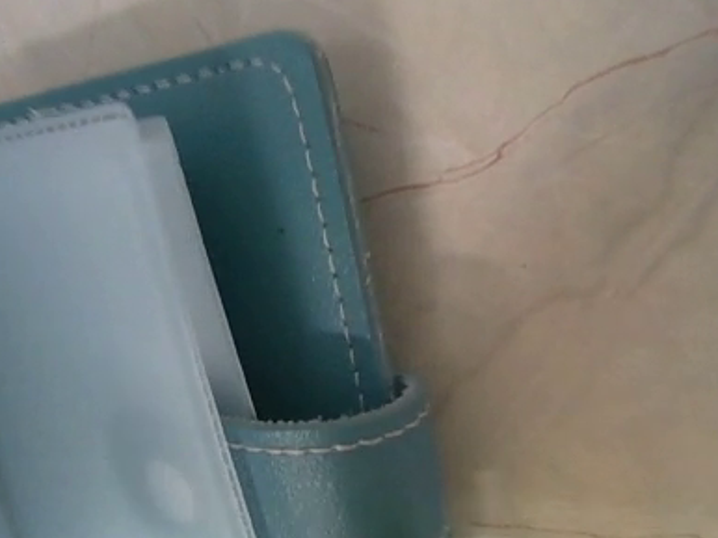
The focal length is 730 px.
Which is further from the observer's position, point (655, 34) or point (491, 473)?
point (491, 473)

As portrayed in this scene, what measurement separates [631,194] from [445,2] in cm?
3.0

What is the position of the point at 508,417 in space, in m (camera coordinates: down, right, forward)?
(0.020, 0.020, 0.094)

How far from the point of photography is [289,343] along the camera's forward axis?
0.089 m

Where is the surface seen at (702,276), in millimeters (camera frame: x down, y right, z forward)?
(1, 39, 79)

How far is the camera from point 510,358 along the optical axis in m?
0.092

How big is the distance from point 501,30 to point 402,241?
2.7cm

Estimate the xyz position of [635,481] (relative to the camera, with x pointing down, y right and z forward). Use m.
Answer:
(0.027, 0.035, 0.089)

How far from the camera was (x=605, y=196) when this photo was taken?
82mm

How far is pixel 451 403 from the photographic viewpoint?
0.318 ft

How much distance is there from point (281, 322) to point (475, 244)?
25 mm

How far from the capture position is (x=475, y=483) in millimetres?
99

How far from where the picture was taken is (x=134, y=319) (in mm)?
85

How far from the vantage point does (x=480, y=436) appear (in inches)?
3.79

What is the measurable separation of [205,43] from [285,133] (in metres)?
0.025

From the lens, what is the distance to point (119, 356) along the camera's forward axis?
88 millimetres

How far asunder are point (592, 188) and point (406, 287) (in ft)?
0.088

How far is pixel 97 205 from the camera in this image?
84 millimetres

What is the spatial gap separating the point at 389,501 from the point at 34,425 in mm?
51
